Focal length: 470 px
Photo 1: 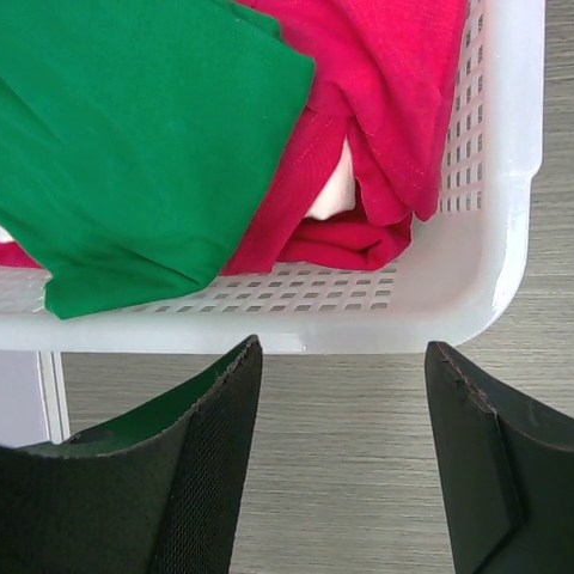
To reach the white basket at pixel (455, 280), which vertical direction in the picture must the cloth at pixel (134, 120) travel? down
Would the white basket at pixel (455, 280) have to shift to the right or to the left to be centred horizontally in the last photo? left
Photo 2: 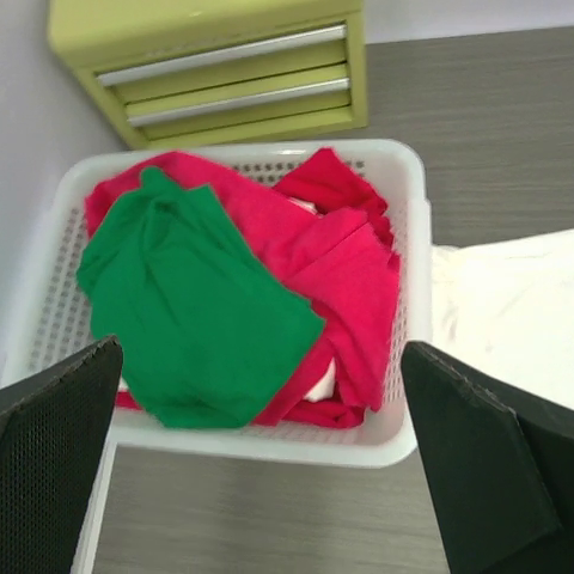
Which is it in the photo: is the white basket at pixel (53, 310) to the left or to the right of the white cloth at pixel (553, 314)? left
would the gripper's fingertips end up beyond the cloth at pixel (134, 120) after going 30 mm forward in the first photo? no
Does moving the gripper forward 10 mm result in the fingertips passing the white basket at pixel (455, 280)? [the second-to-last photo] no
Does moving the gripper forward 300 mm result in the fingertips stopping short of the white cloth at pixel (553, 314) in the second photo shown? no
